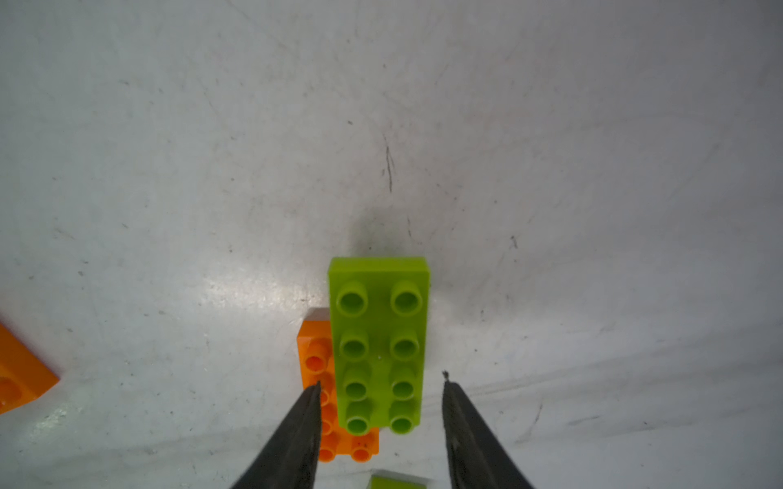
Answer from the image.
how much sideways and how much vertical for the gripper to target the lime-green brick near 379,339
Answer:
2 millimeters left and 21 millimeters up
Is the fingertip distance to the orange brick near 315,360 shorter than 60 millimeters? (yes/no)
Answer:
yes
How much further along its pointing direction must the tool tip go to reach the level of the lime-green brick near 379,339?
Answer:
6 millimeters
